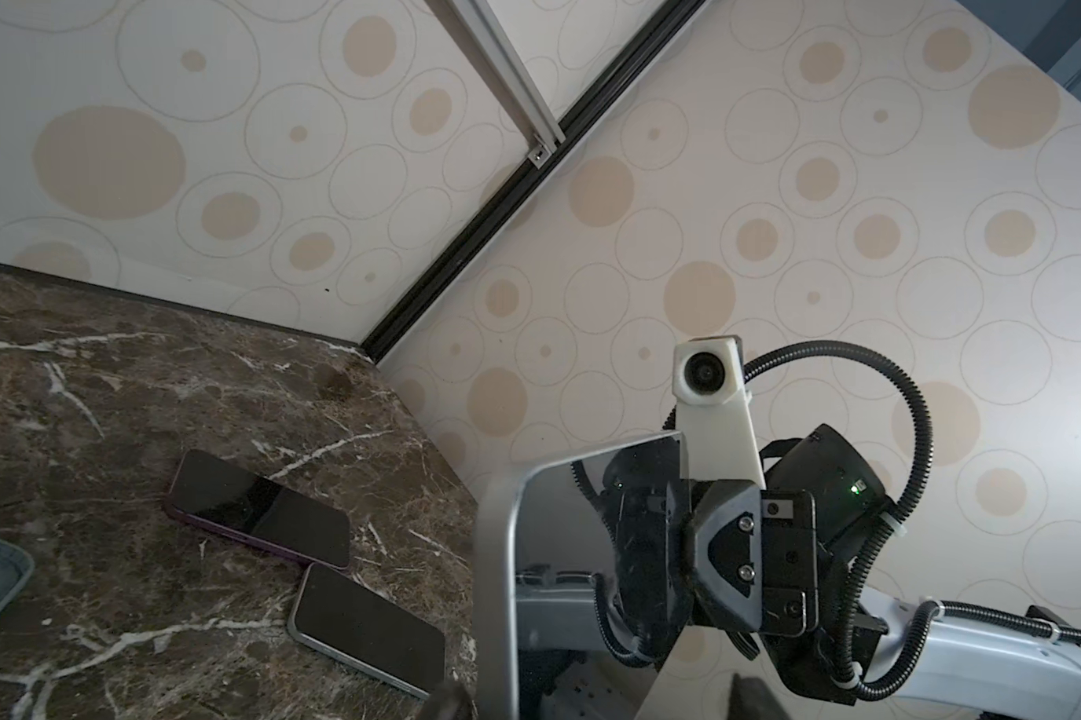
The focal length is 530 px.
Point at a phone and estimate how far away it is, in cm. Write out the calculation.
Location: (360, 629)
Edge pixels: (297, 597), (445, 668)
Apparent span = √((445 − 297)² + (668 − 597)²) = 164 px
Physical span ≈ 14.4 cm
Distance = focal length × physical span / apparent span = 530 × 14.4 / 164 = 46.5 cm
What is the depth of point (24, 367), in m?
0.373
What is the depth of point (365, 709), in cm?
40.0
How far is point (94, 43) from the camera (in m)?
0.389
